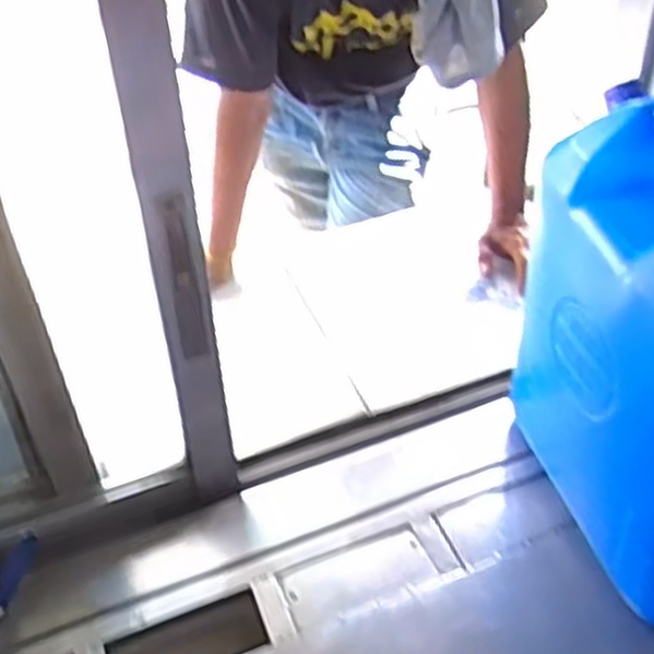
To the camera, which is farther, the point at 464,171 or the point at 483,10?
the point at 464,171

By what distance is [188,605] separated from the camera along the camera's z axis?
35.12 inches

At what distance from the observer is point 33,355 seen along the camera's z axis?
0.792m

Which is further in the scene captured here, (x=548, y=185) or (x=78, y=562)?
(x=78, y=562)

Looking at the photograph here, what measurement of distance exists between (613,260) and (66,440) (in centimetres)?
55.5

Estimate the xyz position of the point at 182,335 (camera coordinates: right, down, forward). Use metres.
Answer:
(-0.132, 0.007, 0.813)

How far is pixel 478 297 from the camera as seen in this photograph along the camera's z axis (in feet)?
4.220

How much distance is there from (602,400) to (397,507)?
0.998 feet

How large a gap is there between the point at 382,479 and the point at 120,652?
359 mm

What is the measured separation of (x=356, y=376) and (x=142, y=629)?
40.7cm

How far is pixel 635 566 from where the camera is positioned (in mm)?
809

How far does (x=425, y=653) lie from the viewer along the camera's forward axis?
2.739 feet

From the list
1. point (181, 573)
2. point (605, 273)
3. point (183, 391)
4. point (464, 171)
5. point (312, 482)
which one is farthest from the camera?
point (464, 171)

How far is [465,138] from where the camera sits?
147.8 cm

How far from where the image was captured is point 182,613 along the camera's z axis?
88.9 centimetres

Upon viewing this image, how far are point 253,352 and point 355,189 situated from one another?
1.760ft

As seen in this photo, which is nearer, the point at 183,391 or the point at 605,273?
the point at 605,273

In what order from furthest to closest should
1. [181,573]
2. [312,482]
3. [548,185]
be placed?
[312,482] → [181,573] → [548,185]

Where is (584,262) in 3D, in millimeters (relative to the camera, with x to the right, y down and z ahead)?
(227, -57, 748)

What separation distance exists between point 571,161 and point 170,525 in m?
0.575

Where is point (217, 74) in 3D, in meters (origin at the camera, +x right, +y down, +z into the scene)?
(-0.134, -0.313, 1.067)

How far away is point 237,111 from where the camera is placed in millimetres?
1102

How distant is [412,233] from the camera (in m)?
1.567
